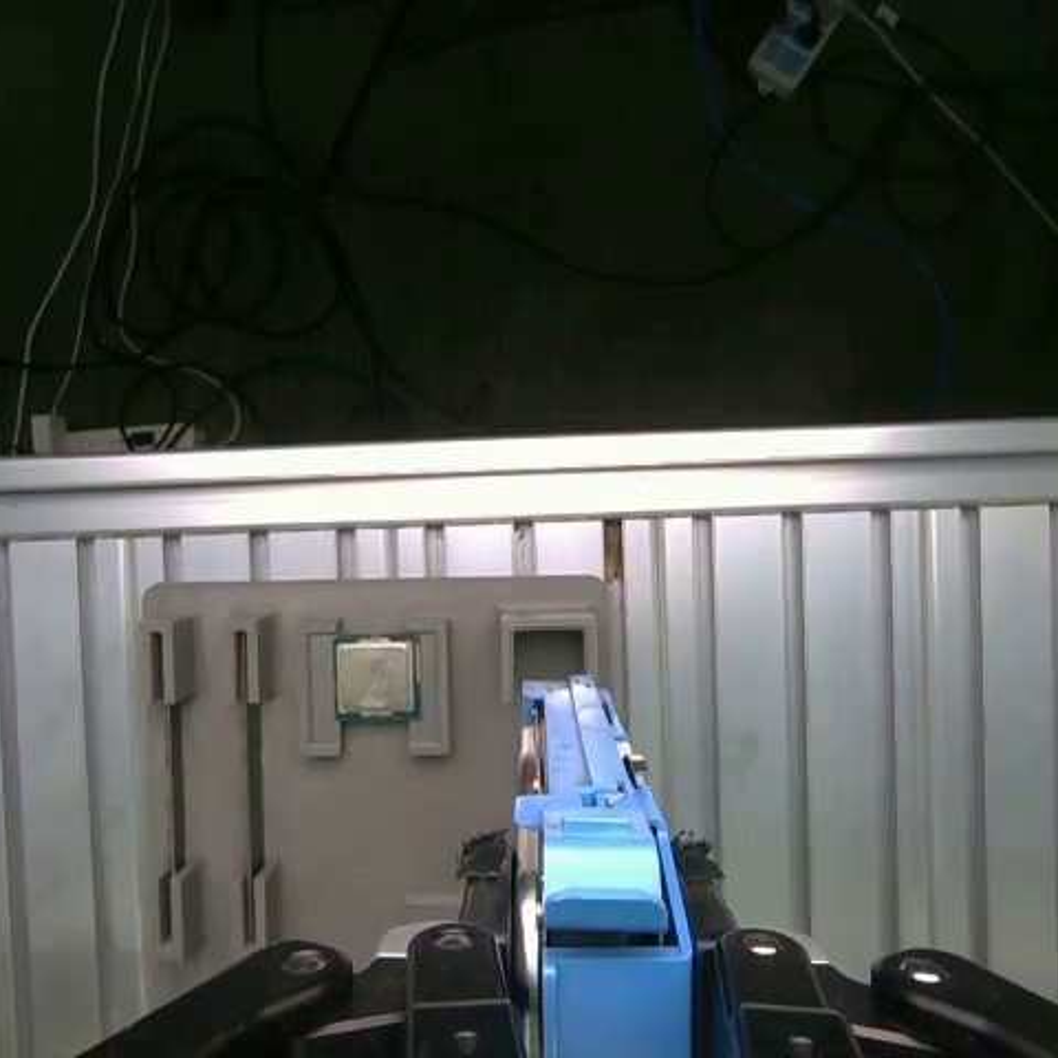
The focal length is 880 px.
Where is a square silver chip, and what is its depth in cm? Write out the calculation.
Location: (375, 666)
Opposite edges: (375, 638), (375, 717)
Size in the image = 717 − 638 = 79 px
True size ≈ 3.4 cm
Depth = focal length × true size / size in the image = 880 × 3.4 / 79 = 37.9 cm
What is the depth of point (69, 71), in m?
1.23
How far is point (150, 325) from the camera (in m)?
1.23
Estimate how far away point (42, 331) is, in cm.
123.8
